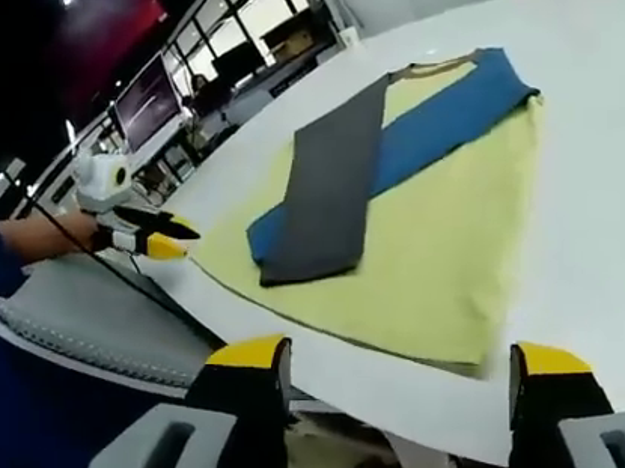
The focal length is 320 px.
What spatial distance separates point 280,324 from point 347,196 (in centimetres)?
13.2

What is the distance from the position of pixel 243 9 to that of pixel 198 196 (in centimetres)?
475.3

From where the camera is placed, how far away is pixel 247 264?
0.995 ft

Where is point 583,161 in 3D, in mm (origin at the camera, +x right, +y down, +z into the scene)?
(179, -45, 152)

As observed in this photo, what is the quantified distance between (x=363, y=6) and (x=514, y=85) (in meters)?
2.903

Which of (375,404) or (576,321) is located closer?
(576,321)

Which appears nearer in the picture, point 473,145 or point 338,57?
point 473,145

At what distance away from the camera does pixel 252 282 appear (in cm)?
27.6

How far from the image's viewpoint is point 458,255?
0.563ft

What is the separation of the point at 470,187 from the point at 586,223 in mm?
91

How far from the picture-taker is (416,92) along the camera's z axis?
1.288ft

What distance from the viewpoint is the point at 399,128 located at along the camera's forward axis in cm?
33.1

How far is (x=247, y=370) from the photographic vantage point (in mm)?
94

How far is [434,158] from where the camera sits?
252 millimetres

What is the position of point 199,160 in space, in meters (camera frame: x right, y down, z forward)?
(-0.433, -0.259, 1.120)

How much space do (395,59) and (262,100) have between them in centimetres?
212.1

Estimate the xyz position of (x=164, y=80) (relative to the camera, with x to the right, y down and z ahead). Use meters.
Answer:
(-0.506, -0.462, 0.864)

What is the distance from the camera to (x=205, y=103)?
10.285 ft

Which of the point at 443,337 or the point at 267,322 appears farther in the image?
the point at 267,322

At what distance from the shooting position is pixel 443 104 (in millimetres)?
320

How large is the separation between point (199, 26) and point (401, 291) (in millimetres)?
5977

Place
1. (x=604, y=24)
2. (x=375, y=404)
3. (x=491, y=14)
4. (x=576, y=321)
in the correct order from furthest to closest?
1. (x=491, y=14)
2. (x=604, y=24)
3. (x=375, y=404)
4. (x=576, y=321)

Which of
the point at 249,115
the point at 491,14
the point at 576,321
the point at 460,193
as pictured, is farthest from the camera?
the point at 249,115
